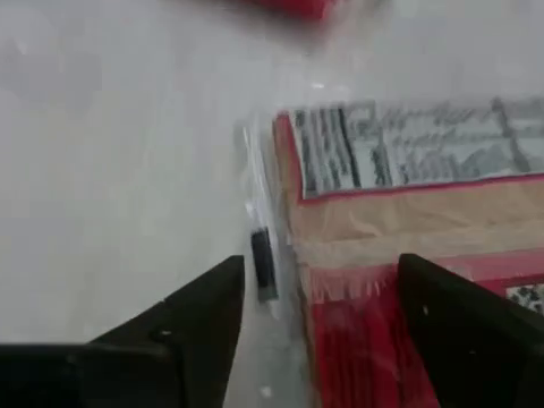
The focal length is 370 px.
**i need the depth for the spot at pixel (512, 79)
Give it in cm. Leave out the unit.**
16

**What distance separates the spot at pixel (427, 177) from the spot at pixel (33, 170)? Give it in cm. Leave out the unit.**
14

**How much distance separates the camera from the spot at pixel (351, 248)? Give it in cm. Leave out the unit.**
12

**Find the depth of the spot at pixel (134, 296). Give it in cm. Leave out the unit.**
12

